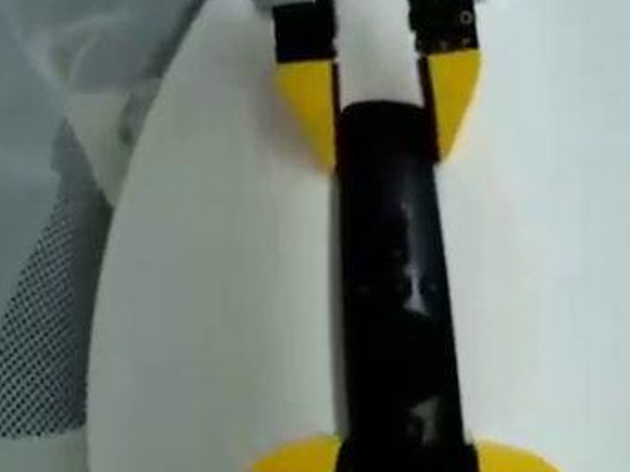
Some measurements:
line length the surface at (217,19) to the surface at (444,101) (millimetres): 182
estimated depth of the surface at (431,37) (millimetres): 124
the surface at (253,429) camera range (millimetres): 127
